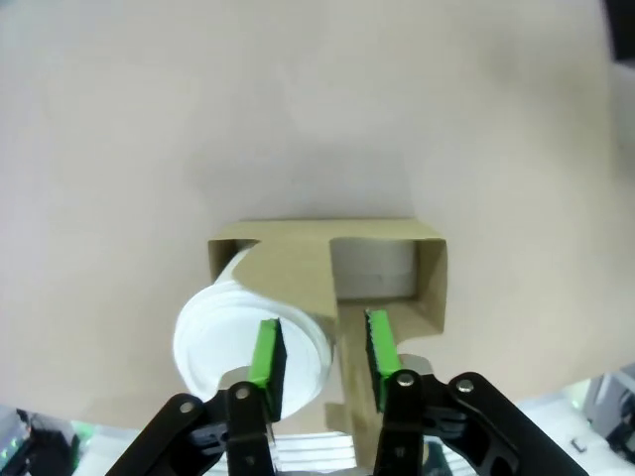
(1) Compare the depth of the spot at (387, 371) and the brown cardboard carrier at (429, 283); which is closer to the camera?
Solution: the spot at (387, 371)
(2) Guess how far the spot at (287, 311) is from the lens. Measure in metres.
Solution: 0.164 metres
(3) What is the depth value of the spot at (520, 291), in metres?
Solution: 0.361 metres
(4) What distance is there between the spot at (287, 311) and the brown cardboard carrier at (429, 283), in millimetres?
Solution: 199 millimetres
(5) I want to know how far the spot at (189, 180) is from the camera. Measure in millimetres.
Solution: 334 millimetres
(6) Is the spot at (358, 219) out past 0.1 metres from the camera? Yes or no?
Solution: yes
